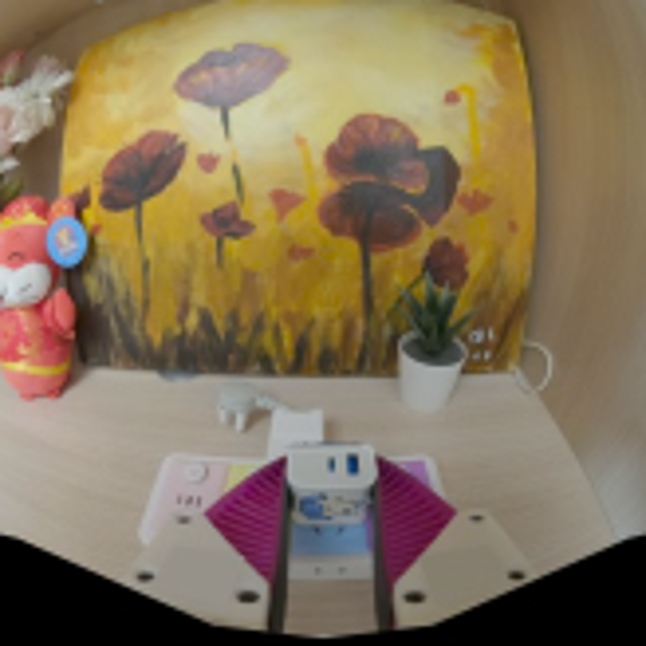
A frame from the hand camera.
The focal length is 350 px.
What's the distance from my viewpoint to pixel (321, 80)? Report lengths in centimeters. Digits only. 24.5
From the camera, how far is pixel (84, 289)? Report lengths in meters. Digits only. 0.309
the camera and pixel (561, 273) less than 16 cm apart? No
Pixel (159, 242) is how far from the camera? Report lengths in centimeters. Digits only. 29.3
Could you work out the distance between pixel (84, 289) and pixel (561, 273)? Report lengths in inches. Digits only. 19.0
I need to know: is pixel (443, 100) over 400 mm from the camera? No
